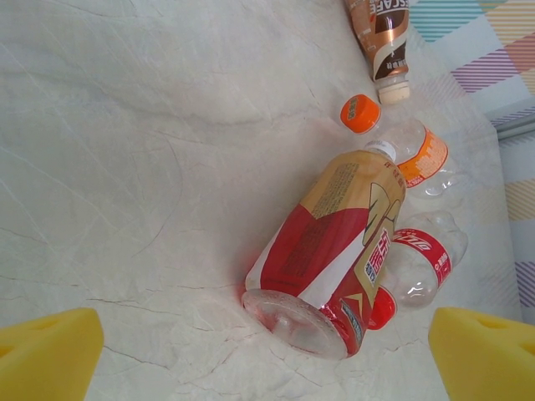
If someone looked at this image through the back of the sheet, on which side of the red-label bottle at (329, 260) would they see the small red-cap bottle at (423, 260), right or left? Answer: Left.
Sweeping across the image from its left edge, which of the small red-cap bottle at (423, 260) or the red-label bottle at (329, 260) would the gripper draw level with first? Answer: The red-label bottle.
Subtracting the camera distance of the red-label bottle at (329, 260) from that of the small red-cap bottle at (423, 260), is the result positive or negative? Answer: Positive.
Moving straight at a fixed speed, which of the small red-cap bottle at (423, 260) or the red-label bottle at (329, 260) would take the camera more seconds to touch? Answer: The small red-cap bottle.
